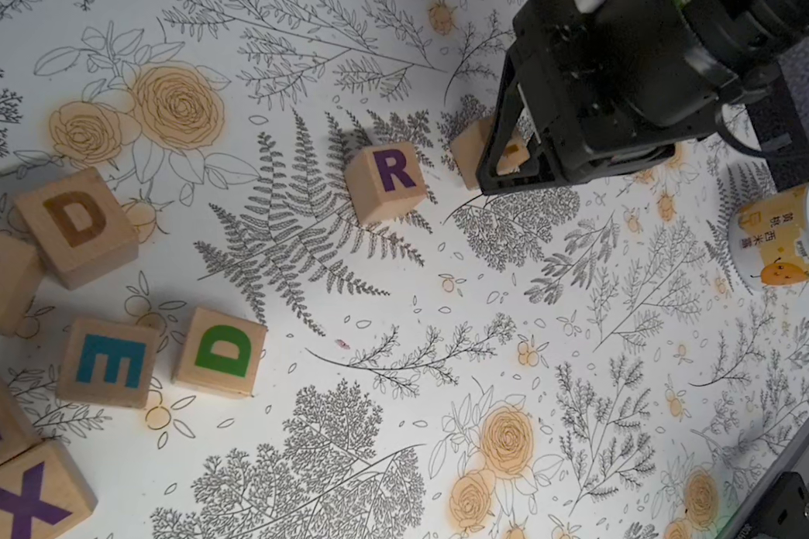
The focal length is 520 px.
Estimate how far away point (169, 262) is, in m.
0.235
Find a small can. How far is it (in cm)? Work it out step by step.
Location: (795, 228)
Endpoints: (782, 191), (801, 282)
Size in pixels = √((801 - 782)² + (282 - 191)²) = 93 px
Actual size ≈ 7.0 cm
Distance from the camera = focal length · actual size / size in pixels = 520 · 7.0 / 93 = 39.1 cm
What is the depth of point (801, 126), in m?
0.520
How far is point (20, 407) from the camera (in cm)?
19.3
